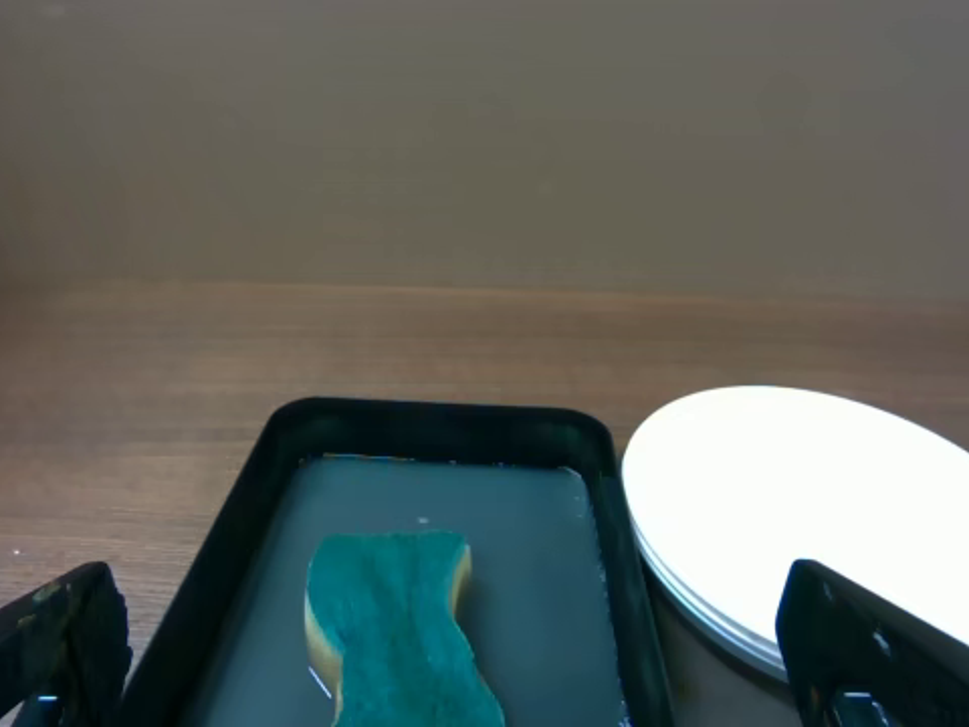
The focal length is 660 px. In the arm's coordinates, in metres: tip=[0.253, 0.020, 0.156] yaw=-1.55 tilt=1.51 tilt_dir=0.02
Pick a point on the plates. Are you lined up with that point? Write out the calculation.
Plates: at (836, 513)
Where the gripper would land, going straight down: below the picture
Offset right in the picture ~ 0.197 m
Offset up in the picture ~ 0.183 m
Picture right, in the arm's axes = (cos(yaw), sin(yaw)) = (cos(-1.55), sin(-1.55)) = (0.021, -1.000)
Picture up, in the arm's axes = (-sin(yaw), cos(yaw)) = (1.000, 0.021)
Move = offset right * picture right + offset up * picture up = 0.197 * (0.021, -1.000) + 0.183 * (1.000, 0.021) = (0.187, -0.193) m
Target = tip + move = (0.253, 0.020) + (0.187, -0.193) = (0.440, -0.173) m
Length of the move = sqrt(0.187**2 + (-0.193)**2) = 0.269 m
Lined up (within 0.02 m)? 0.269 >= 0.02, so no
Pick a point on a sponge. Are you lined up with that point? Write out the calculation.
Sponge: at (402, 627)
Where the gripper would land, going straight down: below the picture
Offset right in the picture ~ -0.017 m
Offset up in the picture ~ 0.102 m
Picture right, in the arm's axes = (cos(yaw), sin(yaw)) = (cos(-1.55), sin(-1.55)) = (0.021, -1.000)
Picture up, in the arm's axes = (-sin(yaw), cos(yaw)) = (1.000, 0.021)
Move = offset right * picture right + offset up * picture up = -0.017 * (0.021, -1.000) + 0.102 * (1.000, 0.021) = (0.102, 0.019) m
Target = tip + move = (0.253, 0.020) + (0.102, 0.019) = (0.355, 0.039) m
Length of the move = sqrt(0.102**2 + 0.019**2) = 0.104 m
Lined up (within 0.02 m)? 0.104 >= 0.02, so no
